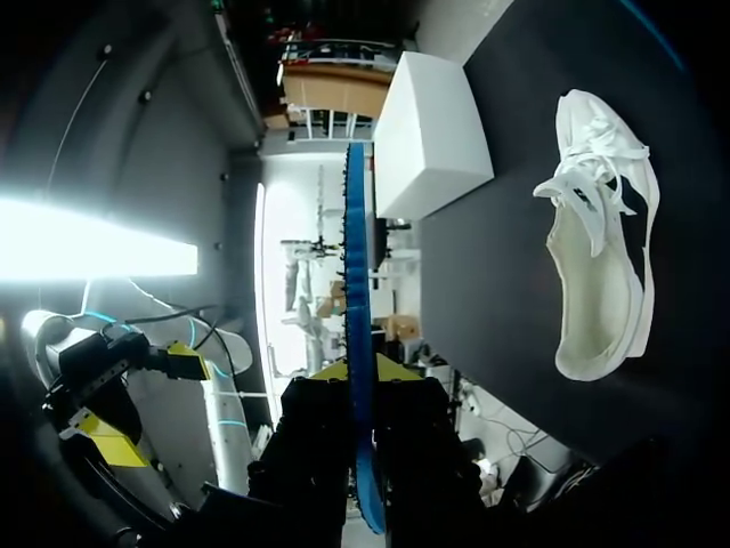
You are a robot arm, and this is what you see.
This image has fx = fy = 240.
What's the depth of the spot at pixel <270, 312> in this frame? Use cm. -> 447 cm.
how far between the spot at pixel <270, 312> and the spot at pixel <262, 262>
Use cm. -> 100 cm.
From this vantage point, how far off is the spot at pixel <253, 166>? Use cm. -> 433 cm.
Does the spot at pixel <274, 232> sit beyond the 1000 cm mark from the camera? Return a boolean. -> False
Verify: the spot at pixel <551, 156> has smaller depth from the camera than the spot at pixel <262, 262>. Return a boolean. -> True
From the camera, how far is the spot at pixel <318, 79>? Use cm. -> 235 cm.
Any idea how far the spot at pixel <318, 79> is from the spot at pixel <551, 156>? Use cm. -> 324 cm.
Tell me how far it is between the spot at pixel <162, 214> and the spot at pixel <274, 232>. Use cm. -> 241 cm.
